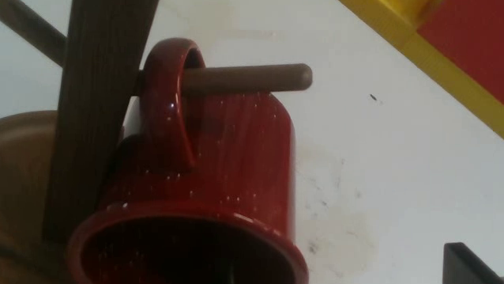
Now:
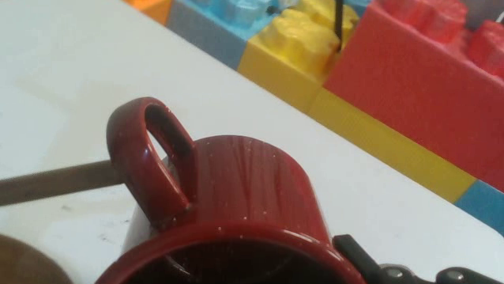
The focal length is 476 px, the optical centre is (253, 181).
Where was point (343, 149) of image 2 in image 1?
[440, 100]
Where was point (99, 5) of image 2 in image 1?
out of view
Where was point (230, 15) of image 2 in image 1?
out of view
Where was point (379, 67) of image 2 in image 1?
[483, 19]
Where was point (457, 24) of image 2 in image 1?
out of view
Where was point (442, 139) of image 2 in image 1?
out of view
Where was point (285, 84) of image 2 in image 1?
[376, 24]
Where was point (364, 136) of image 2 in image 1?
[449, 91]
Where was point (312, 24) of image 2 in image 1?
out of view
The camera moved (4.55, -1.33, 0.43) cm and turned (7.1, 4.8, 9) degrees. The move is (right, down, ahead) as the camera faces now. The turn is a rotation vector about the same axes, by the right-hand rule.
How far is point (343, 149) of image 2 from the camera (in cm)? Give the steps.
Same point in image 1: (440, 100)
Lens distortion: small
Without the rotation = (440, 100) rotated by (-7.1, -4.8, -9) degrees = (383, 137)
Disparity in x = 383 − 343 = 40 px
Pixels from centre = 383 − 253 = 130 px
Depth = (focal length × move right − pixels from centre × move ahead) ÷ disparity = (476 × 4.55 − 130 × 0.43) ÷ 40 = (2165.8 − 55.9) ÷ 40 = 2109.9 ÷ 40 = 52.7 cm
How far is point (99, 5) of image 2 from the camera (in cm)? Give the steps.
Same point in image 1: out of view, so can't triangulate
Estimated depth ≈ 54.9 cm
